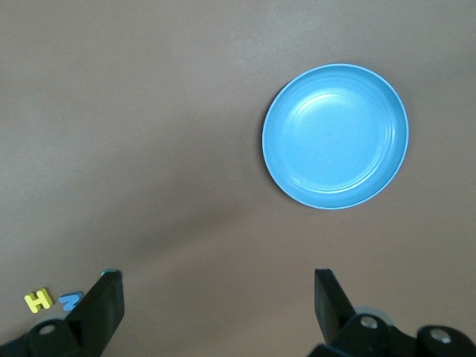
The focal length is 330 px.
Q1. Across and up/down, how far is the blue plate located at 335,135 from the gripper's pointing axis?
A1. 146 mm right, 54 mm up

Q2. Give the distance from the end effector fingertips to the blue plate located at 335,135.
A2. ~337 mm

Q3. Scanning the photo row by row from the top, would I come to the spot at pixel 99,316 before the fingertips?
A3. no

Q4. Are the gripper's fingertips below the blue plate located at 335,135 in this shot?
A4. yes

